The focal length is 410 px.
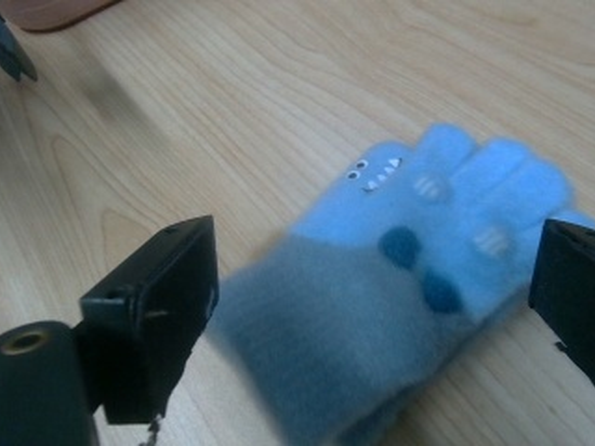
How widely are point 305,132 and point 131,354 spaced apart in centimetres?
14.0

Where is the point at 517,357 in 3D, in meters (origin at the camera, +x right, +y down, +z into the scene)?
(0.074, 0.045, 0.128)

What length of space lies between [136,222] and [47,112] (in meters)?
0.09

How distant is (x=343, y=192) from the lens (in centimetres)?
15.0

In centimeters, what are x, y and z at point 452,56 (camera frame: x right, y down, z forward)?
(7.8, -8.4, 19.7)

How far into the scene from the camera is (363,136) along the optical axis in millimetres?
182

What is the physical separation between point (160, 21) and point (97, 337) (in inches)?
9.07

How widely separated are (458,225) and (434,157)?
3.2 cm

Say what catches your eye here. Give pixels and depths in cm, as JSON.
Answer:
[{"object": "glove", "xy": [424, 244], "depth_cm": 12.8}]

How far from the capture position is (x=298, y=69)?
0.685ft

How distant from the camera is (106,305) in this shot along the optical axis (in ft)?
0.21

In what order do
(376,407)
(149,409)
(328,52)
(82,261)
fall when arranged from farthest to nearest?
(328,52) → (82,261) → (376,407) → (149,409)

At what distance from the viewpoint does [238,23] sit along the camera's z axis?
0.23 meters

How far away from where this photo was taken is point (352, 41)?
0.698 feet

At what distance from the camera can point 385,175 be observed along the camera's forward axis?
0.490ft

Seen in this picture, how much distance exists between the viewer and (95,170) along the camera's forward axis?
0.648 feet

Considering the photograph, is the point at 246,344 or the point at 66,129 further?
the point at 66,129

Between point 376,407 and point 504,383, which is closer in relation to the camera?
point 376,407
